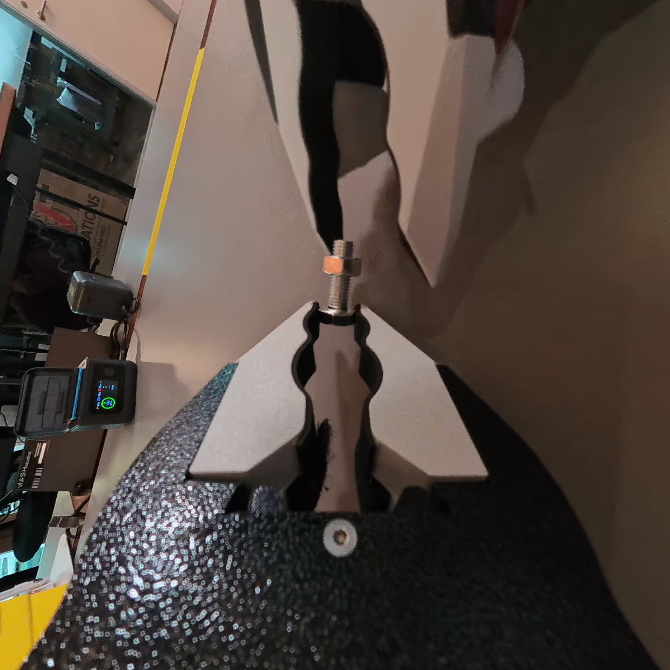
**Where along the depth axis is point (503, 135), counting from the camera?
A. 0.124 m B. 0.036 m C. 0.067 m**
A.

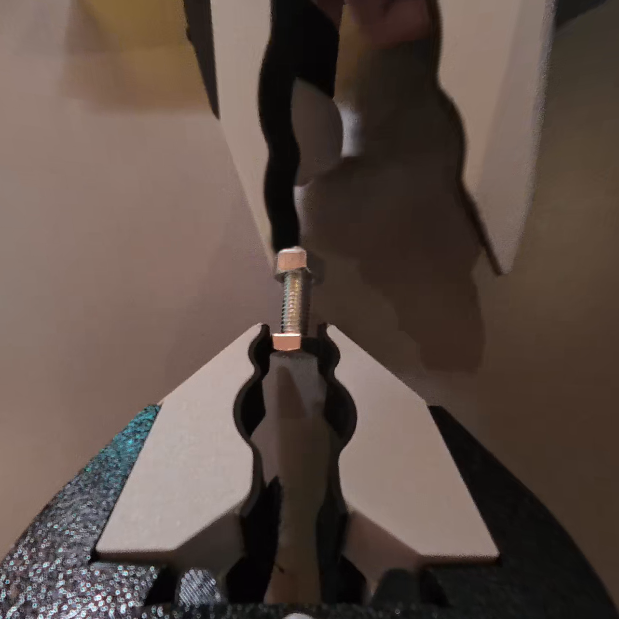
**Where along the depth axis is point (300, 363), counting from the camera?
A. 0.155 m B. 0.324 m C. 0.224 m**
A.

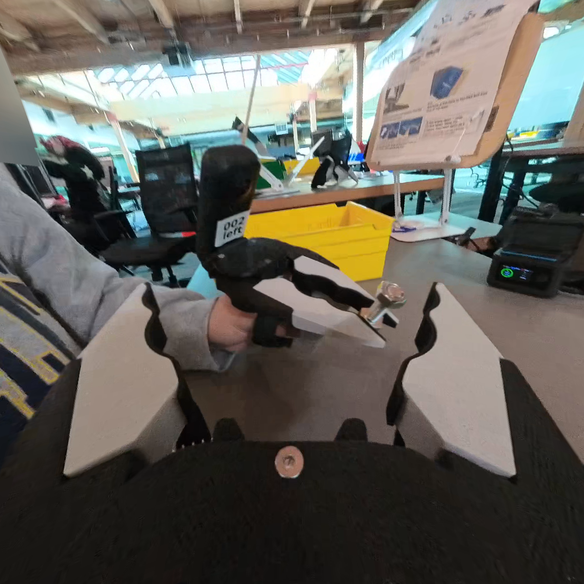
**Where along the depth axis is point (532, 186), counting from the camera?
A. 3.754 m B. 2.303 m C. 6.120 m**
A.

